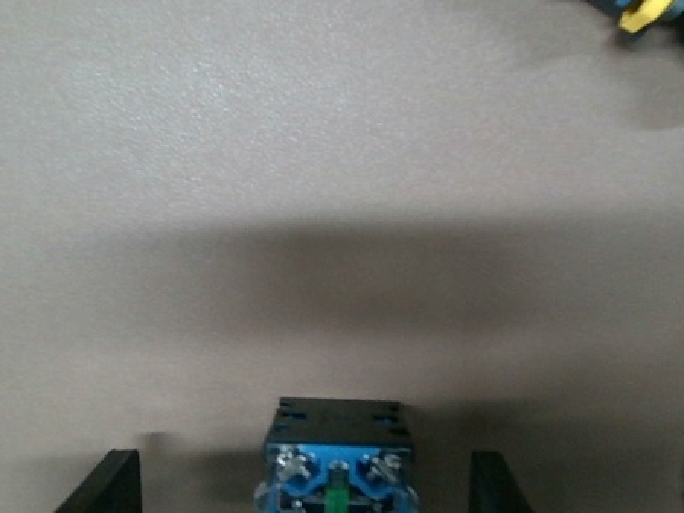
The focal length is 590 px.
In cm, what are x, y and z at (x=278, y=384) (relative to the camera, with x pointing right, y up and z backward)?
(-1.7, -3.5, -16.1)

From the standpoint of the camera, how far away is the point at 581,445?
0.166 metres

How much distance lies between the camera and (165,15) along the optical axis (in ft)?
0.473

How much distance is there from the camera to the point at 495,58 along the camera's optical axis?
14.8cm

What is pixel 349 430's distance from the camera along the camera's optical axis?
145mm

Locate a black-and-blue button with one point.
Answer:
(335, 489)

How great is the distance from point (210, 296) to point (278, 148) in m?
0.043

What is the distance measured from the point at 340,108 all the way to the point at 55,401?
0.109 metres

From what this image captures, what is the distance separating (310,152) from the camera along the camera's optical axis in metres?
0.151

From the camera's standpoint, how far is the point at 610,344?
16.1 centimetres

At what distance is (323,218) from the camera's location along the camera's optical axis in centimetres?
15.4

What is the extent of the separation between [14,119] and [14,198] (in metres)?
0.020

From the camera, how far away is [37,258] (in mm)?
153

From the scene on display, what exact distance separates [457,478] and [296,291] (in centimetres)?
7.0

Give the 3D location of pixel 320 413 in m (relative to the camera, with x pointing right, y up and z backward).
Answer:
(-0.005, -0.040, -0.153)
